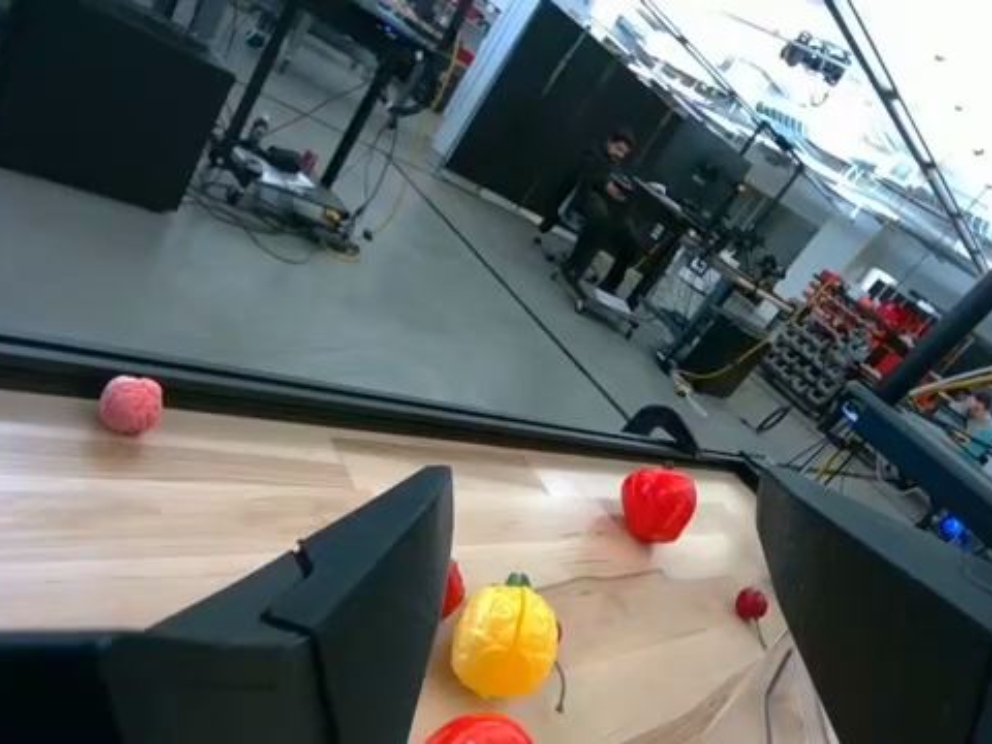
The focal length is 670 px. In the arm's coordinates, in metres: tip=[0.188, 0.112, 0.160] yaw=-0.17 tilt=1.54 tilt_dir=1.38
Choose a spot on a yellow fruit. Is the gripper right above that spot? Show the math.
Yellow fruit: pixel (507, 631)
Where the gripper would land: below the picture
Offset right in the picture: about 0.052 m
Offset up in the picture: about 0.126 m
Picture right, in the arm's axes = (cos(yaw), sin(yaw)) = (cos(-0.17), sin(-0.17)) = (0.986, -0.169)
Picture up, in the arm's axes = (-sin(yaw), cos(yaw)) = (0.169, 0.986)
Move = offset right * picture right + offset up * picture up = 0.052 * (0.986, -0.169) + 0.126 * (0.169, 0.986) = (0.073, 0.115) m
Goal = tip + move = (0.188, 0.112) + (0.073, 0.115) = (0.261, 0.227) m
Distance to move = sqrt(0.073^2 + 0.115^2) = 0.136 m
Lined up (within 0.02 m)? 0.136 >= 0.02, so no
